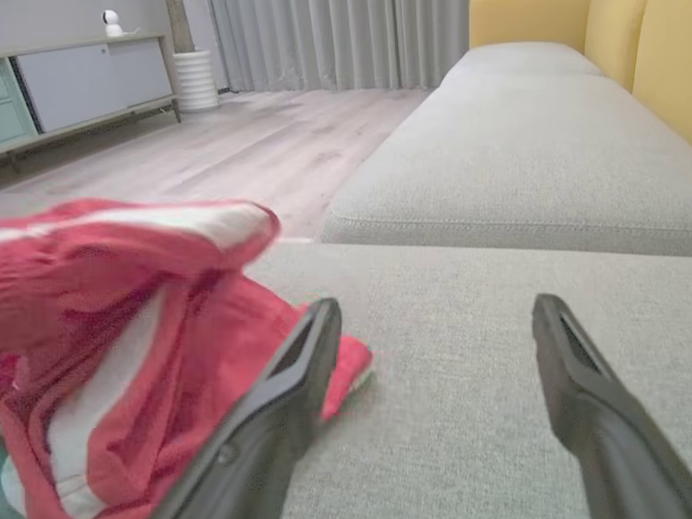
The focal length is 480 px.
Q: How far does the camera sit from the spot at <176, 396> (mm)?
A: 213 mm
Q: Give me the direct distance from the spot at <309, 363> to the spot at <126, 31>. Give it in mm.
A: 3482 mm
Q: I'd like the distance from the camera to the spot at <683, 54>. Give it in mm.
A: 854 mm
Q: What's the depth of the spot at <309, 363> in this frame (mm)?
A: 90 mm
Q: How distant is the spot at <176, 396> from the spot at <683, 54> (mm)?
A: 1085 mm
Q: From where the camera is, is the spot at <371, 331> the more distant one compared to the spot at <224, 100>? True or false?
A: False
Q: Compared with the spot at <600, 201>, is the spot at <126, 31> farther from the camera? True or false?
A: True
